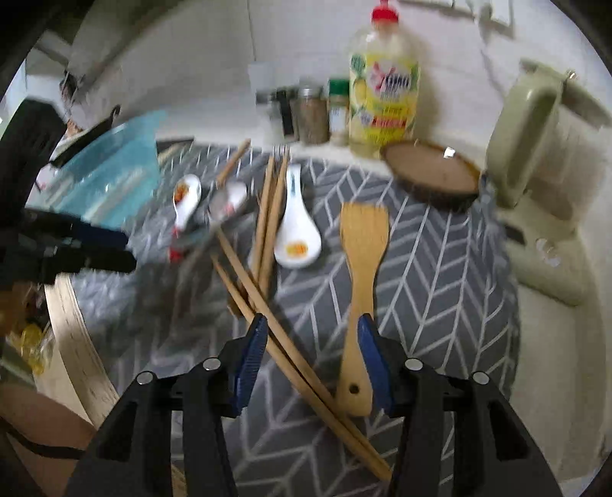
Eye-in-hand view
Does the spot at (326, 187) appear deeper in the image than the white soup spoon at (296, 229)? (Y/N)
Y
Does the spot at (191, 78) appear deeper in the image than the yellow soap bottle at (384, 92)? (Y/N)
Y
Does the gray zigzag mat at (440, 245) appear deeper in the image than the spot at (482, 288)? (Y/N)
Y
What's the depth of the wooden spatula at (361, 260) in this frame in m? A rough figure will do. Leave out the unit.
0.20
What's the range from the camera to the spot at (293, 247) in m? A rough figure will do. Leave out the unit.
0.21
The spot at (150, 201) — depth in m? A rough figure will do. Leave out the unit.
0.30
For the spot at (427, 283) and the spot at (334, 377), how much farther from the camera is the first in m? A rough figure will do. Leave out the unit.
0.04
